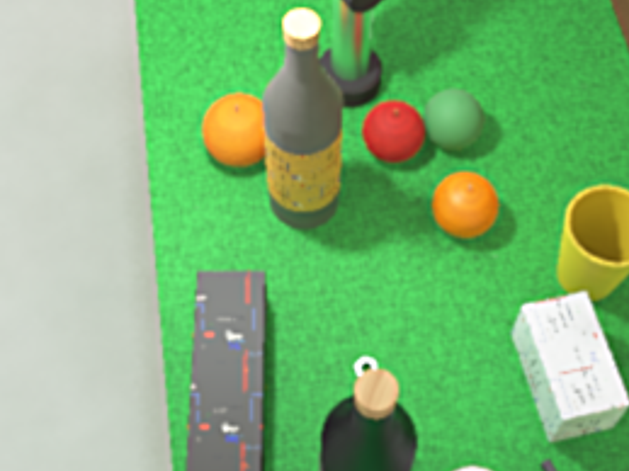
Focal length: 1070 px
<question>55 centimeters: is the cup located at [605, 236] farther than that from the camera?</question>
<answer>Yes.</answer>
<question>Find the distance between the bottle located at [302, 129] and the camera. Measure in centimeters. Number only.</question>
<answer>97.7</answer>
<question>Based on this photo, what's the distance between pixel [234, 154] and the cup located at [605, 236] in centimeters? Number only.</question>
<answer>39.5</answer>
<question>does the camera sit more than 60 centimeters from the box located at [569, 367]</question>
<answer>Yes.</answer>
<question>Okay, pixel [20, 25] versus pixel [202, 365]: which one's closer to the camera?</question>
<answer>pixel [202, 365]</answer>
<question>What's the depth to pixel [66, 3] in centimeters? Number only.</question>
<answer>248.6</answer>
